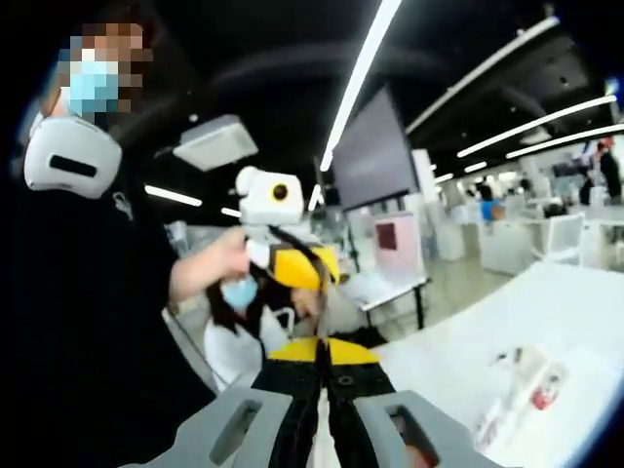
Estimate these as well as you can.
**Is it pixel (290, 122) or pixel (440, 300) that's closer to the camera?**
Pixel (440, 300).

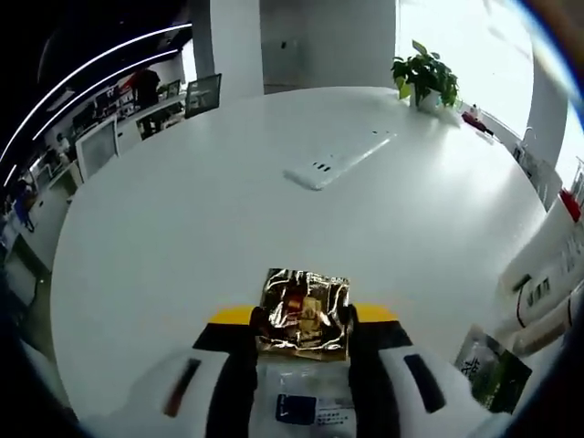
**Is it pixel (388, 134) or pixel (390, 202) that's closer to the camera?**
Pixel (390, 202).

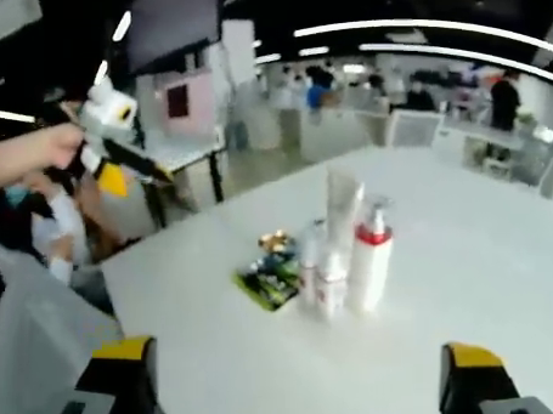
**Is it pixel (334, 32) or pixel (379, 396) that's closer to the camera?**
Pixel (379, 396).

